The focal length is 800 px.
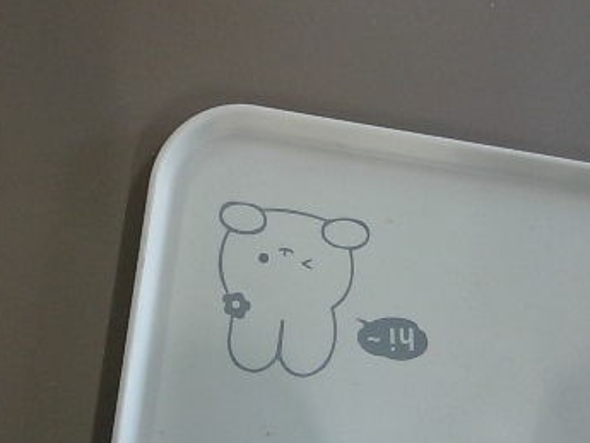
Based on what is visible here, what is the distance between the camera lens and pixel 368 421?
0.318 meters

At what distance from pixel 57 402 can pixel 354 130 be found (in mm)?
153

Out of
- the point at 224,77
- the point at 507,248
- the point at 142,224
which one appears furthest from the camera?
the point at 507,248

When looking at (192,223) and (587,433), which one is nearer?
(192,223)

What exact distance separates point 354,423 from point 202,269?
0.274 feet

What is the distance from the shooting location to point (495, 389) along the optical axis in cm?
33.2

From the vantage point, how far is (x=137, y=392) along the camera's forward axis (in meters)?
0.293

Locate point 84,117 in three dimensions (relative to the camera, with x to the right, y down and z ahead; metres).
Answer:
(-0.080, -0.040, 0.294)

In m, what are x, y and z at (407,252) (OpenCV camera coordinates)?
(0.044, 0.012, 0.324)

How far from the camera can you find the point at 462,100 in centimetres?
33.4

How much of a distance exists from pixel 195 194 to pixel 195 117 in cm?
3.0

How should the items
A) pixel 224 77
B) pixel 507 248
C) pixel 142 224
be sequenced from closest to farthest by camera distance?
pixel 142 224, pixel 224 77, pixel 507 248

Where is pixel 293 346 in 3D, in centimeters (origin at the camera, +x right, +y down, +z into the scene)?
(-0.1, 4.8, 31.1)

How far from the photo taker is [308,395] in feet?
1.024

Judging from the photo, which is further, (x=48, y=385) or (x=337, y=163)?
(x=337, y=163)

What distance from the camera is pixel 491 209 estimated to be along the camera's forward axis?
1.095ft

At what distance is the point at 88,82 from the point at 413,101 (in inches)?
5.15

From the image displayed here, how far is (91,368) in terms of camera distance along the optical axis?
0.293m

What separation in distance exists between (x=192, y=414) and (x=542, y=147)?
179 mm

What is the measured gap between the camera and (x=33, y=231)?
0.288 metres

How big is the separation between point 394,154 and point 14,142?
0.148m

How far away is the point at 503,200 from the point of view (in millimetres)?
335

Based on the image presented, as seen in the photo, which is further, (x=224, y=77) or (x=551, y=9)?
(x=551, y=9)
